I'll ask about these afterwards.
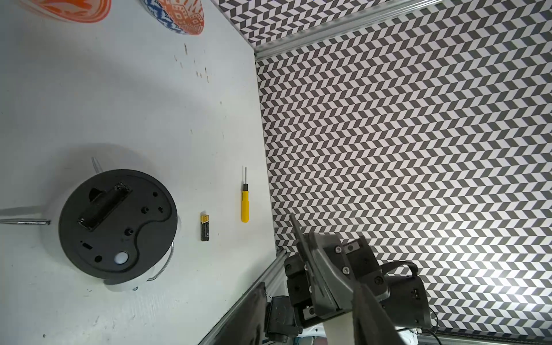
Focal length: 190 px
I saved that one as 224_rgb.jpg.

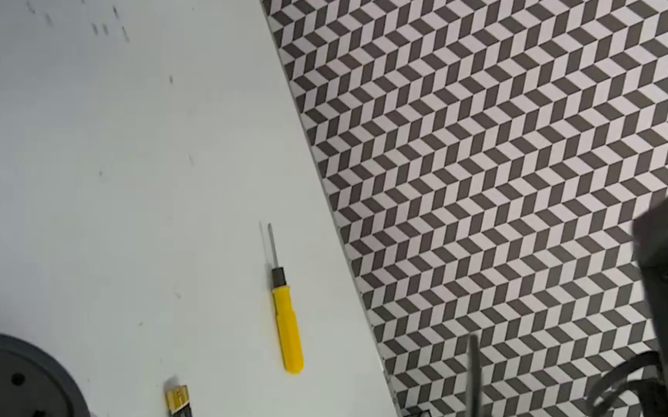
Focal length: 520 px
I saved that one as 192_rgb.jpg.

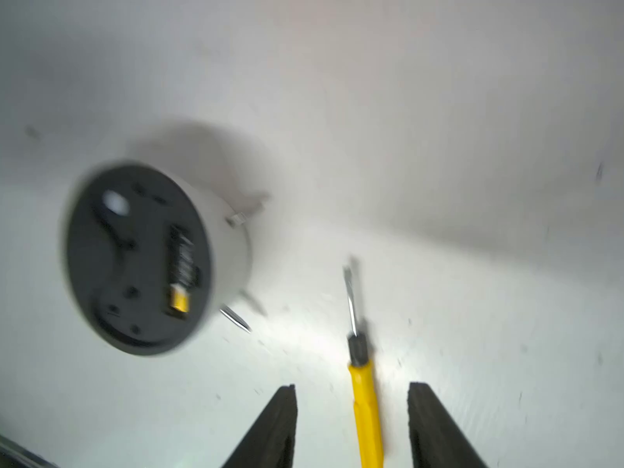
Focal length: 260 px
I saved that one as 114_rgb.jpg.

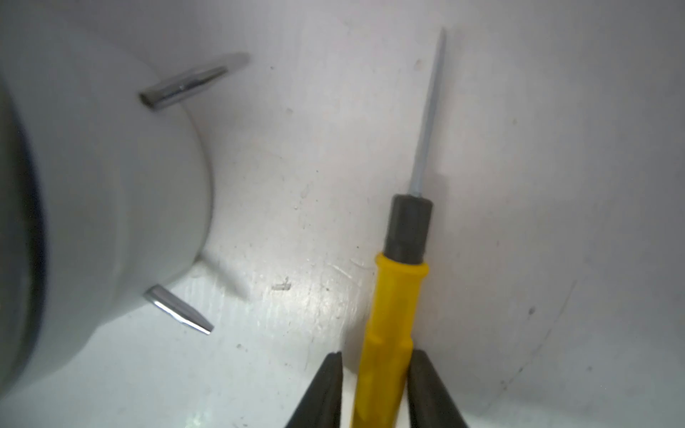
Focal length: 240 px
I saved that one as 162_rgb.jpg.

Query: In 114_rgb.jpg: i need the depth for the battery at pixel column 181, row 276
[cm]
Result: roughly 17.2 cm
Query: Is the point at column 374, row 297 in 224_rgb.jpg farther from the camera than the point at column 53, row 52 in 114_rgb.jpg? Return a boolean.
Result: false
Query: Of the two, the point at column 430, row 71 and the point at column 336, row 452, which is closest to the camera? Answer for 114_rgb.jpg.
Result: the point at column 430, row 71
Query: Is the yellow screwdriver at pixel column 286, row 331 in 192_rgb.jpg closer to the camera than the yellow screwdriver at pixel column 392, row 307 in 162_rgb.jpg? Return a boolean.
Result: false
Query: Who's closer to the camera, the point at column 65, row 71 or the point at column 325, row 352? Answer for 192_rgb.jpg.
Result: the point at column 65, row 71
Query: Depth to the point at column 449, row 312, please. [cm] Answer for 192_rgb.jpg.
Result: roughly 75.3 cm
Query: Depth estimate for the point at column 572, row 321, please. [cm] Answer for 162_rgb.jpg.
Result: roughly 8.4 cm
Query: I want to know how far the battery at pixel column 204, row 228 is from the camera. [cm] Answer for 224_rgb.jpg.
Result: roughly 41.3 cm
